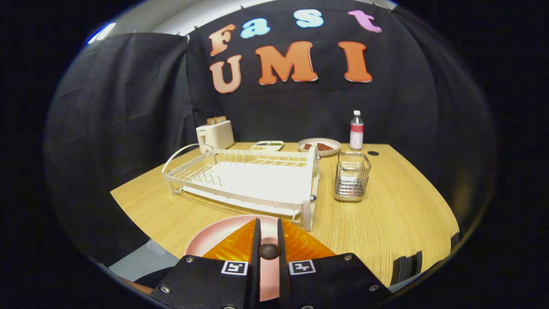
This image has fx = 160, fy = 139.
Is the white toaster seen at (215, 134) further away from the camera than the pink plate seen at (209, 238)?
Yes.
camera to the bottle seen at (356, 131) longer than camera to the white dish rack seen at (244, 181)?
Yes.
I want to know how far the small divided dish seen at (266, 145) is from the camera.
The depth of the small divided dish seen at (266, 145) is 74.2 cm.
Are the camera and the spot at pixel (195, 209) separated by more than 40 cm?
No.
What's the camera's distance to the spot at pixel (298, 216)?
From the lens, the spot at pixel (298, 216) is about 26.7 cm away.
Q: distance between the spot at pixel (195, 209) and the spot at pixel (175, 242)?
The spot at pixel (195, 209) and the spot at pixel (175, 242) sit about 11.4 cm from each other.
